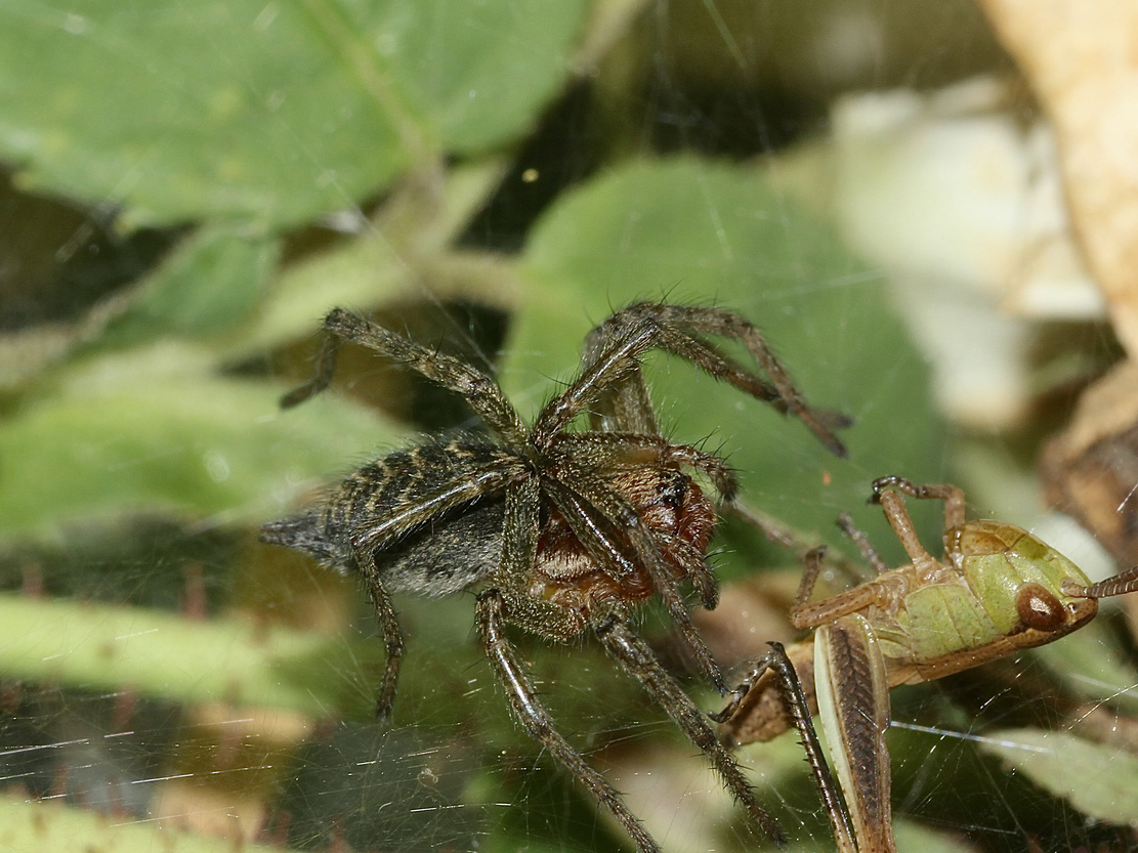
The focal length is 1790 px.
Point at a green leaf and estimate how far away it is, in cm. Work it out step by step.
Position in the image: (754, 281)
Edges: (554, 208), (936, 463)
Apparent size = √((936 - 554)² + (463 - 208)²) = 459 px
Actual size ≈ 1.7 cm
Distance = focal length · actual size / apparent size = 1790 · 1.7 / 459 = 6.6 cm
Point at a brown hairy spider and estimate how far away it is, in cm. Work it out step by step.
Position in the image: (554, 517)
Edges: (265, 527), (843, 453)
Apparent size = √((843 - 265)² + (527 - 453)²) = 583 px
Actual size ≈ 1.8 cm
Distance = focal length · actual size / apparent size = 1790 · 1.8 / 583 = 5.5 cm
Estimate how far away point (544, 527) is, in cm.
5.6
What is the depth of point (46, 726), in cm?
5.5
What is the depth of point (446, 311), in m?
0.066
